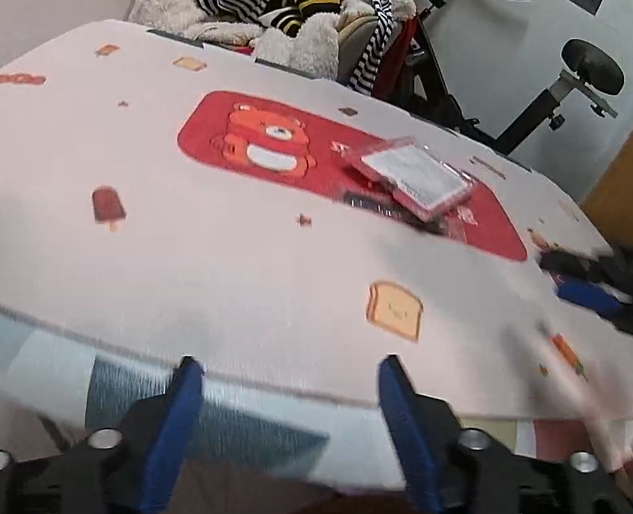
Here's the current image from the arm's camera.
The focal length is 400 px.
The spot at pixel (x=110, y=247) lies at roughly 0.211 meters from the camera.
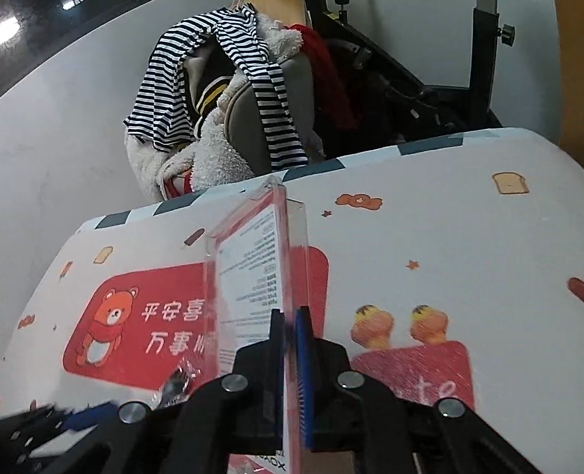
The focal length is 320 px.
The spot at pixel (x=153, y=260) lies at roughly 0.458 meters from the camera.
